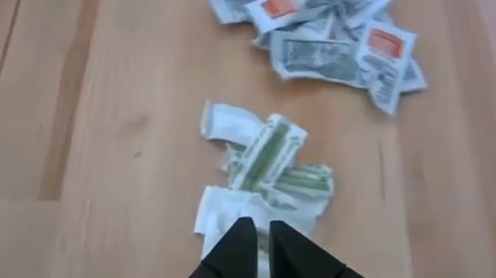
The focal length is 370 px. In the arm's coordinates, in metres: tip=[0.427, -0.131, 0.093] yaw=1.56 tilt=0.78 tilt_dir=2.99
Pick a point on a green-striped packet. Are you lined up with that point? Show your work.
Green-striped packet: at (268, 156)
Going straight down, the gripper lands at: (233, 274)
Error right in the picture: about 0.016 m
Error up in the picture: about 0.056 m
Picture right, in the arm's axes = (cos(yaw), sin(yaw)) = (cos(1.56), sin(1.56)) = (0.011, 1.000)
Picture up, in the arm's axes = (-sin(yaw), cos(yaw)) = (-1.000, 0.011)
Move = error right * picture right + error up * picture up = 0.016 * (0.011, 1.000) + 0.056 * (-1.000, 0.011) = (-0.056, 0.017) m
Target = tip + move = (0.427, -0.131) + (-0.056, 0.017) = (0.371, -0.114) m
Length of the move = sqrt((-0.056)^2 + 0.017^2) = 0.059 m
Lined up (within 0.02 m)? 0.059 >= 0.02, so no
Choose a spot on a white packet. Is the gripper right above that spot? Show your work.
White packet: at (387, 41)
Going straight down, the gripper lands at: (233, 274)
Error right in the picture: about 0.092 m
Error up in the picture: about 0.135 m
Picture right, in the arm's axes = (cos(yaw), sin(yaw)) = (cos(1.56), sin(1.56)) = (0.011, 1.000)
Picture up, in the arm's axes = (-sin(yaw), cos(yaw)) = (-1.000, 0.011)
Move = error right * picture right + error up * picture up = 0.092 * (0.011, 1.000) + 0.135 * (-1.000, 0.011) = (-0.134, 0.093) m
Target = tip + move = (0.427, -0.131) + (-0.134, 0.093) = (0.293, -0.038) m
Length of the move = sqrt((-0.134)^2 + 0.093^2) = 0.163 m
Lined up (within 0.02 m)? 0.163 >= 0.02, so no
